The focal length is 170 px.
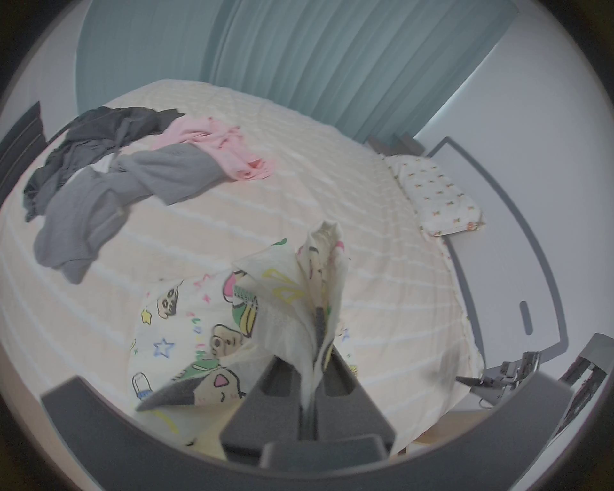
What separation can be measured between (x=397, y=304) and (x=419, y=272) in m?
0.196

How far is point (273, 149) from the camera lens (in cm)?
48.5

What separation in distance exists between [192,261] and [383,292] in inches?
15.78

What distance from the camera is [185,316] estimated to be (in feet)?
0.520

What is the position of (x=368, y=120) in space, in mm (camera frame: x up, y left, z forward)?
(1059, -523, 1137)

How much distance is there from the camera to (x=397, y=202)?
2.296 feet

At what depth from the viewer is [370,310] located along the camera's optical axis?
329mm

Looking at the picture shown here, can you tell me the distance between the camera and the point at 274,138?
0.531 m

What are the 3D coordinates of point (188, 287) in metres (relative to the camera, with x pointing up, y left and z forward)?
(-0.055, 0.155, 0.186)

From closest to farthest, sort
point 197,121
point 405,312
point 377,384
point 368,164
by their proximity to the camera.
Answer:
point 377,384
point 197,121
point 405,312
point 368,164

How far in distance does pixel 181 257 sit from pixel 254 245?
0.410 feet

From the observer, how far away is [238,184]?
0.352m

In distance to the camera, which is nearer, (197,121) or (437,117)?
(197,121)

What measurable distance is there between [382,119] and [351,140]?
1.857 ft

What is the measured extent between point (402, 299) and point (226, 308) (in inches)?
16.29

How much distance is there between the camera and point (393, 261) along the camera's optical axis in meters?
0.447

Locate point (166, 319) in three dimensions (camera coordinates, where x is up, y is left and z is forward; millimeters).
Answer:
(-86, 163, 146)

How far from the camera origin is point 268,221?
0.332 metres

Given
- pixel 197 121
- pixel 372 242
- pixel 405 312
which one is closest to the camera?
pixel 197 121

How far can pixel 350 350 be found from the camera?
0.868 feet

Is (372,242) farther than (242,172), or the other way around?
(372,242)

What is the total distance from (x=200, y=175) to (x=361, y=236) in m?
0.413

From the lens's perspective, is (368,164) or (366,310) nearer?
(366,310)
